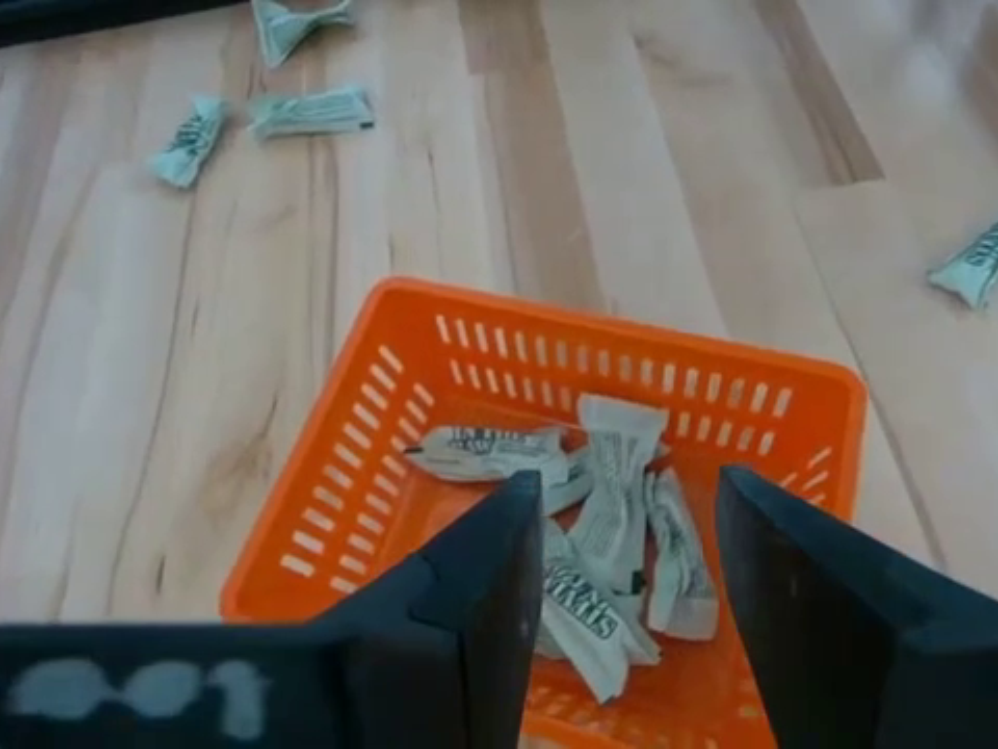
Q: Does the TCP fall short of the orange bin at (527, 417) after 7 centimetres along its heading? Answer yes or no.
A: Yes
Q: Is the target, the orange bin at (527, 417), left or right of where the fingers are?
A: left
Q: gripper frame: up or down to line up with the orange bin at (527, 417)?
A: Down
